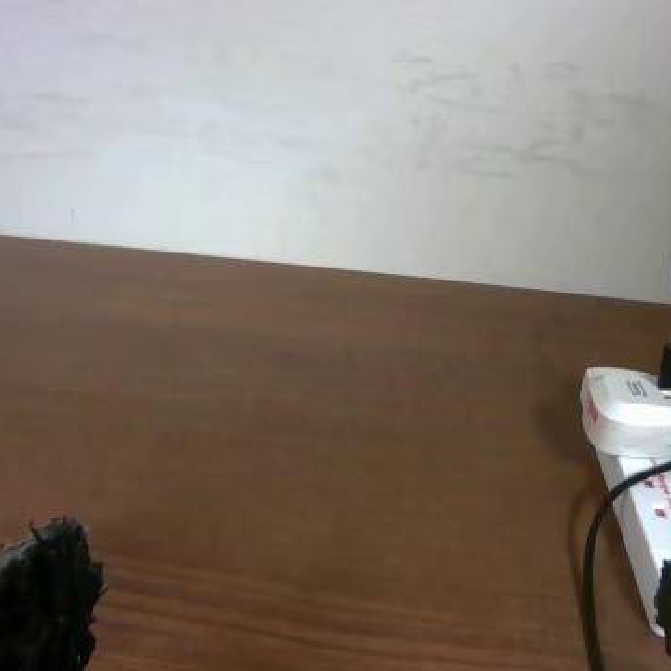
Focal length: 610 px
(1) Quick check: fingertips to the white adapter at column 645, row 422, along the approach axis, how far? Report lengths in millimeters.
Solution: 223
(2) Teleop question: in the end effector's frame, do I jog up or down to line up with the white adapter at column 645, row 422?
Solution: down
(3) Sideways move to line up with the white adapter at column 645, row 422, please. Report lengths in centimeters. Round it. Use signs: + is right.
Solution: 15
